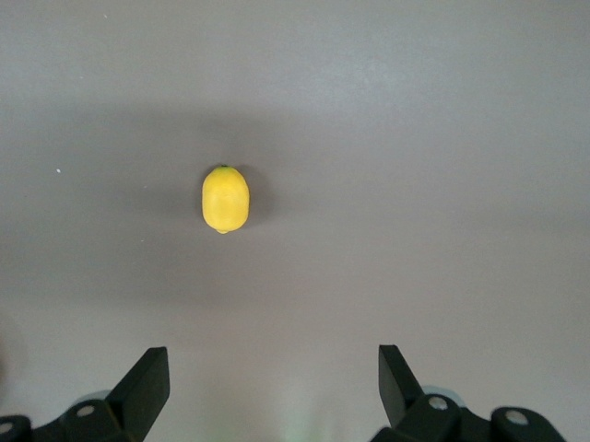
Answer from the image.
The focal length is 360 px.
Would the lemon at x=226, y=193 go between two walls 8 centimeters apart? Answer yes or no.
yes
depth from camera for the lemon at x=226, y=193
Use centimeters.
44.3 centimeters
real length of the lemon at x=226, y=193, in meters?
0.086 meters
